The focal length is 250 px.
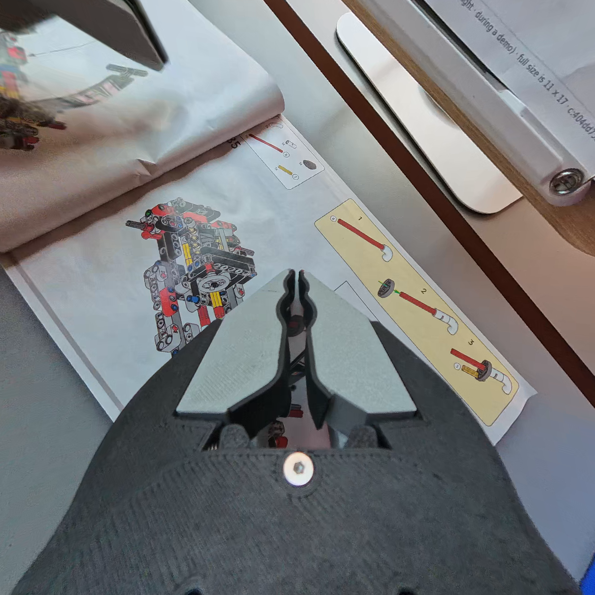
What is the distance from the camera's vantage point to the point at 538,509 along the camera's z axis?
0.153m

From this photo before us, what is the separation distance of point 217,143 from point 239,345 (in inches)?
5.59

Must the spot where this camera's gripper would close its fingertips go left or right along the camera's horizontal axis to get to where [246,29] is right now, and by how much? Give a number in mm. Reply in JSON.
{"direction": "left", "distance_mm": 41}

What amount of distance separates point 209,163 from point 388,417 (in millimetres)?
174

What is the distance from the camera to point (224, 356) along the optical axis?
80 mm

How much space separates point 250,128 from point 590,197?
0.199 meters

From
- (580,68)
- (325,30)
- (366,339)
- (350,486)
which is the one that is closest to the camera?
(350,486)

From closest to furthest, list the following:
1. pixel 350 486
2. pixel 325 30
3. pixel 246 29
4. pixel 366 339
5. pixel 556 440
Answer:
pixel 350 486
pixel 366 339
pixel 556 440
pixel 246 29
pixel 325 30

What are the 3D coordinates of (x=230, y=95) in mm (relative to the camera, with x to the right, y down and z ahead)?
(-42, -127, 157)

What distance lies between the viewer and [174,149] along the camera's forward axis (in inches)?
5.76

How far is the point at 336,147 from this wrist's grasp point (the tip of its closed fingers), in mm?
114

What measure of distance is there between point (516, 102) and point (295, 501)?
0.182 meters

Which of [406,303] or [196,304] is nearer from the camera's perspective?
[196,304]

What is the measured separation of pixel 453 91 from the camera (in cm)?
12.9

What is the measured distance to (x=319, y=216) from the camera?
0.556ft

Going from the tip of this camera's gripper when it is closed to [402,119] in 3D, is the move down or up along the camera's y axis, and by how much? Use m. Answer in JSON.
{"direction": "up", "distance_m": 0.136}

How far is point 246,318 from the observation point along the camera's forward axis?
9.7cm

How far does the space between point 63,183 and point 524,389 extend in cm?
29.5

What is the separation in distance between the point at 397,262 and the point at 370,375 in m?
0.119

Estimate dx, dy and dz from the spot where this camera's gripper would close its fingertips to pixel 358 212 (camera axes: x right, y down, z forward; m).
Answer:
(0.044, -0.046, 0.024)

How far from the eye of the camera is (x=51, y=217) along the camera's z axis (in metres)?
0.127

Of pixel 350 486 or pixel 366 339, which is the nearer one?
pixel 350 486

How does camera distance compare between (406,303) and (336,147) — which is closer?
(406,303)

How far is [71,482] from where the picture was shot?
112 millimetres

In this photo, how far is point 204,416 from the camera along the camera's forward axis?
0.064 meters

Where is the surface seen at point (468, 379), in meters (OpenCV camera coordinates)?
(0.111, 0.053, 0.162)

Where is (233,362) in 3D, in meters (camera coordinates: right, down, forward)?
(-0.020, 0.020, 0.078)
